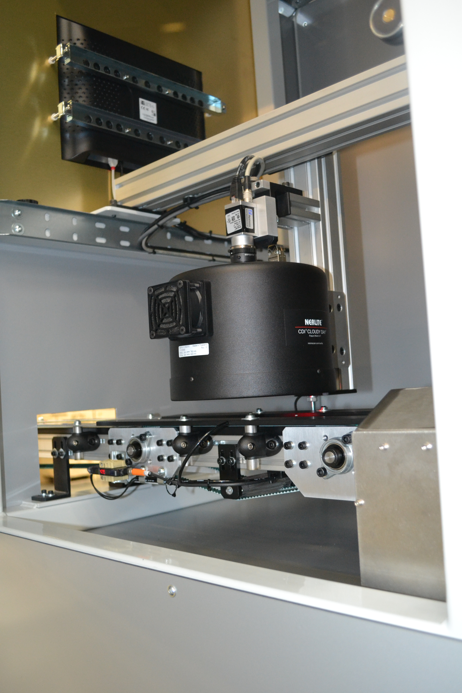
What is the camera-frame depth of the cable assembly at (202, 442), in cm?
70.4
